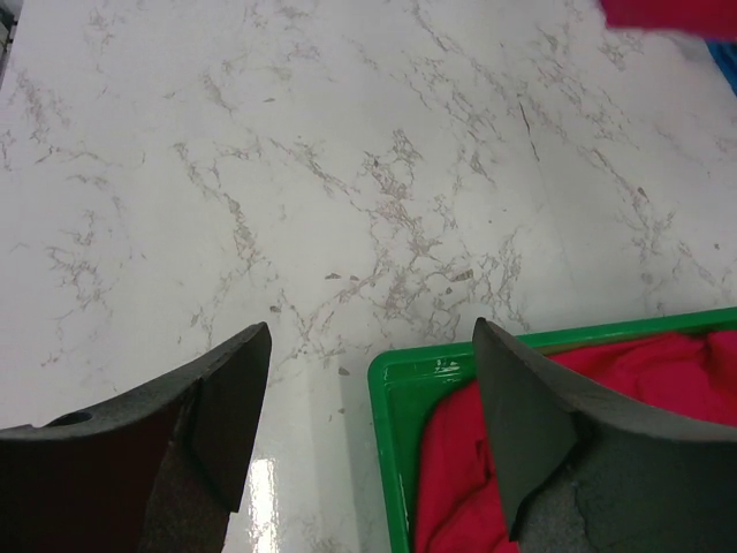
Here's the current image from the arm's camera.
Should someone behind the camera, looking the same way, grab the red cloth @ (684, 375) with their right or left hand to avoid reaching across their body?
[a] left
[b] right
b
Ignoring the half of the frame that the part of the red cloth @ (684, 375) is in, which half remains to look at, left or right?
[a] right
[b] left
b
